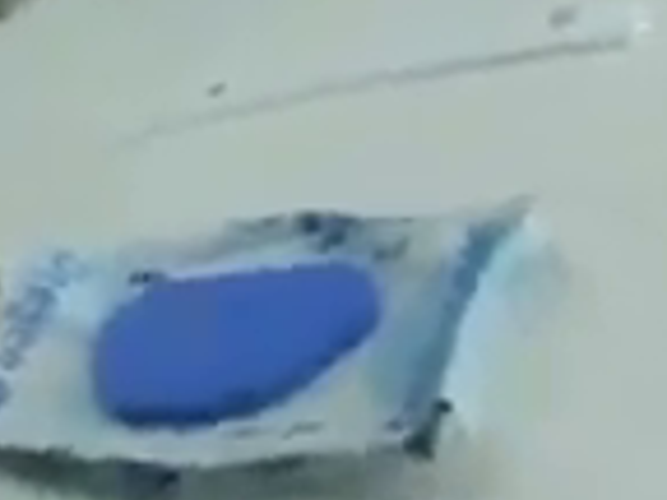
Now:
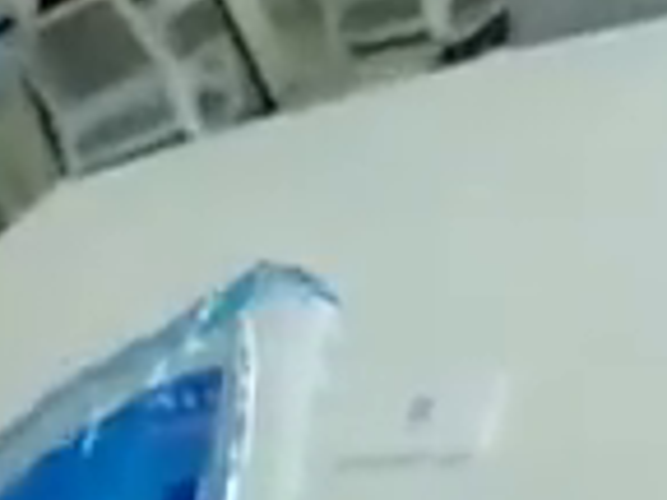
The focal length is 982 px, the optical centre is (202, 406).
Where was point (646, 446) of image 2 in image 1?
out of view
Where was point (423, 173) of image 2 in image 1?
out of view
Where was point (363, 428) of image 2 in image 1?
[502, 35]
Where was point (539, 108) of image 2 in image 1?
out of view
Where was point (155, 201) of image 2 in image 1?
out of view
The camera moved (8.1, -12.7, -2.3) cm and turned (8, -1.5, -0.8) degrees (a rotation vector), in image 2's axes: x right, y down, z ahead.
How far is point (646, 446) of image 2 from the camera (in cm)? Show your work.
Same point in image 1: out of view, so can't triangulate
Depth by eye ≈ 37.1 cm
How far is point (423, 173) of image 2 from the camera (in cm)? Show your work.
Same point in image 1: out of view, so can't triangulate
Depth by eye ≈ 72.5 cm
